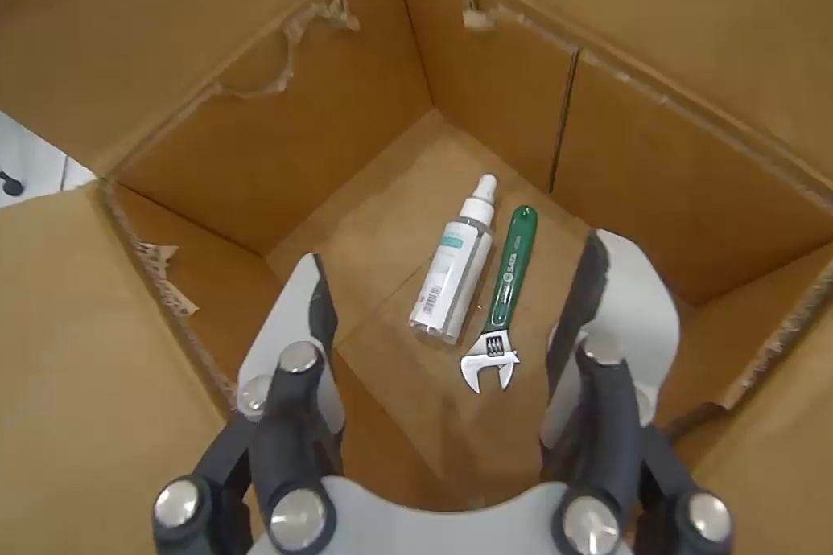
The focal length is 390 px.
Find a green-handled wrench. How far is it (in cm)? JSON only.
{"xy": [490, 351], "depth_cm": 29.7}
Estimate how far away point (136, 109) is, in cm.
21.2
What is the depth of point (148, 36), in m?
0.19
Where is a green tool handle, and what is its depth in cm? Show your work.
Pixel: (522, 221)
Edges: (496, 330), (528, 206)
Span in the image = sqrt((528 - 496)^2 + (330 - 206)^2) = 128 px
Physical span ≈ 10.6 cm
Depth = focal length * physical span / span in the image = 390 * 10.6 / 128 = 32.3 cm
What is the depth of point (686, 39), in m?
0.16
